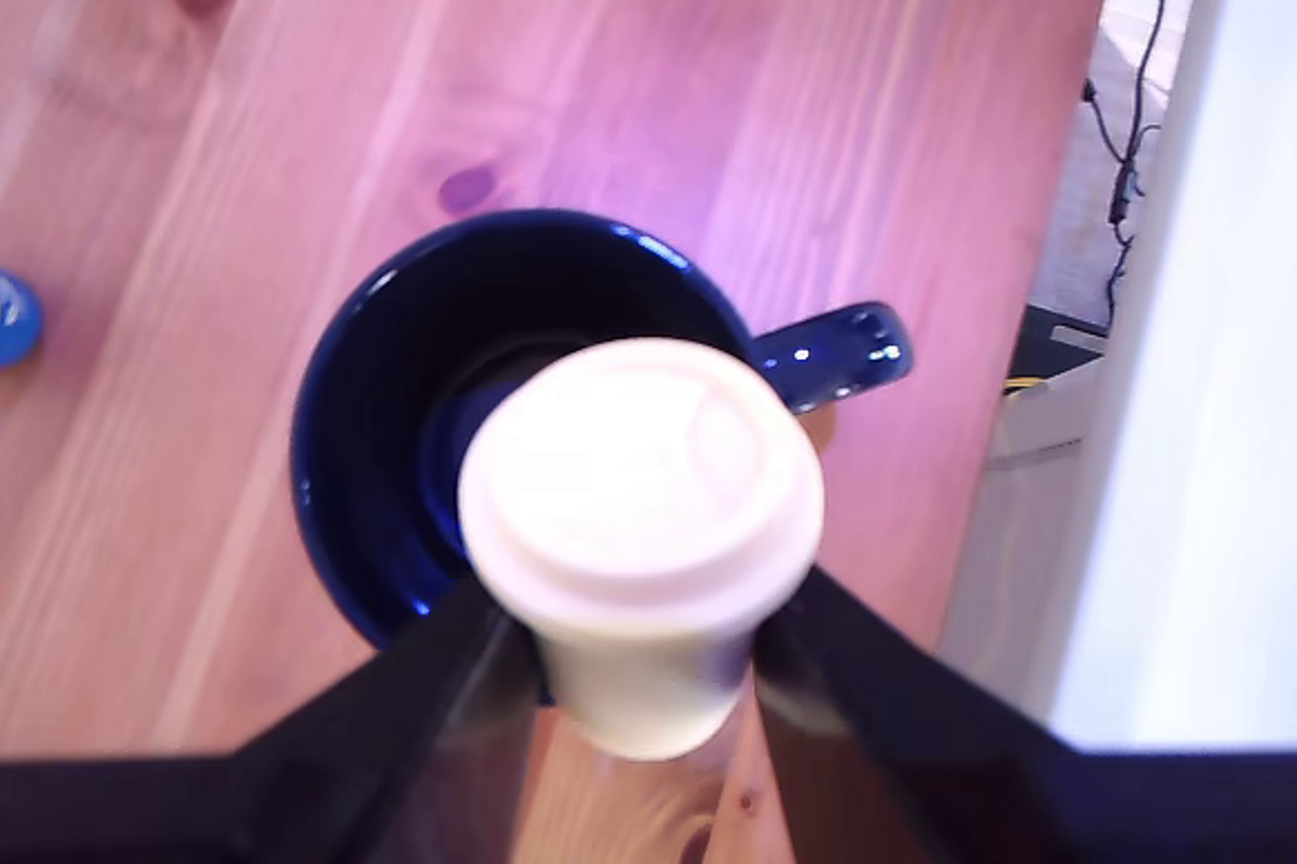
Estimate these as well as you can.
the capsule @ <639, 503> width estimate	3 centimeters.
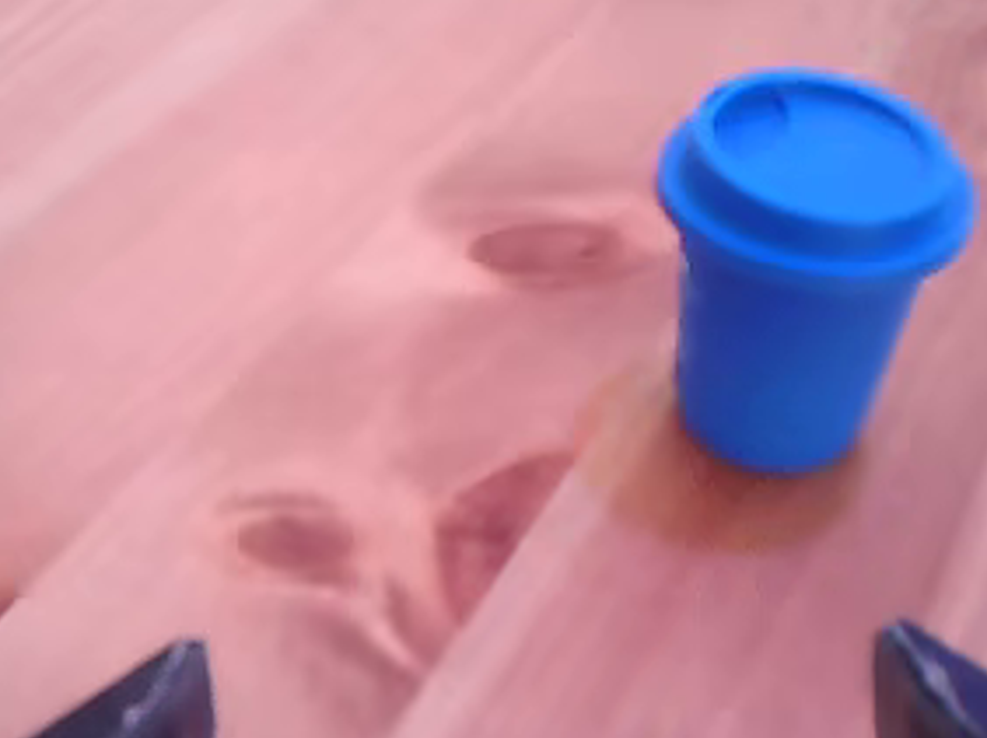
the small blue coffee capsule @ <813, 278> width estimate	3 centimeters.
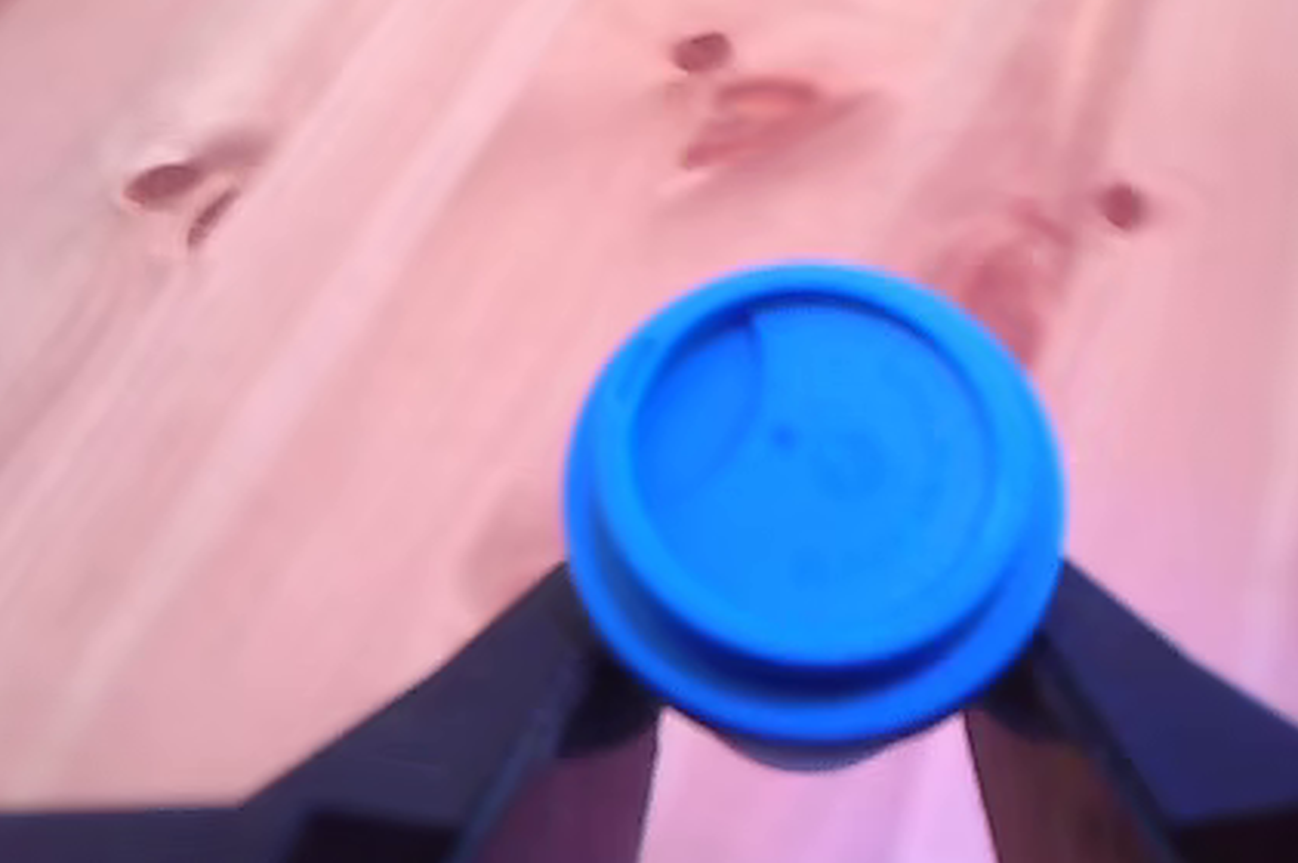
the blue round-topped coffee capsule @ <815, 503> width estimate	4 centimeters.
